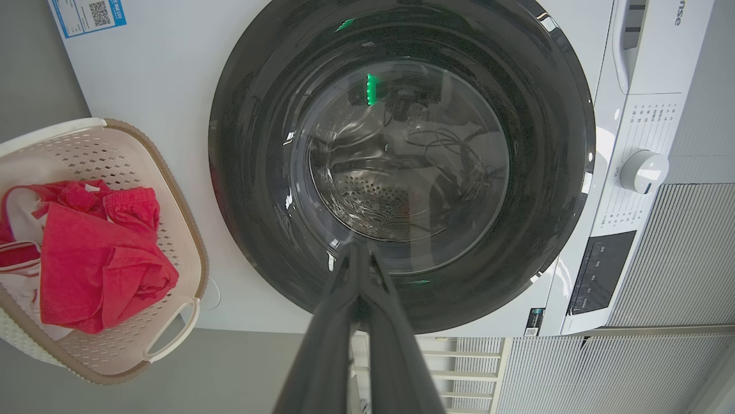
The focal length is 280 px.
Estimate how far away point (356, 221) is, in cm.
40.8
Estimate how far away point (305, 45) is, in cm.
27.6
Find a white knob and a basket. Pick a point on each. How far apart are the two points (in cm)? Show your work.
White knob: at (644, 171), depth ≈ 31.8 cm
Basket: at (90, 148), depth ≈ 32.5 cm
Offset in the image plane ≈ 66.4 cm
Depth offset = 32.5 − 31.8 = 0.7 cm
Straight-line distance = √(offset in the image plane² + depth offset²) = √(66.4² + 0.7²) = 66.4 cm
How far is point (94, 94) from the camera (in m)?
0.348
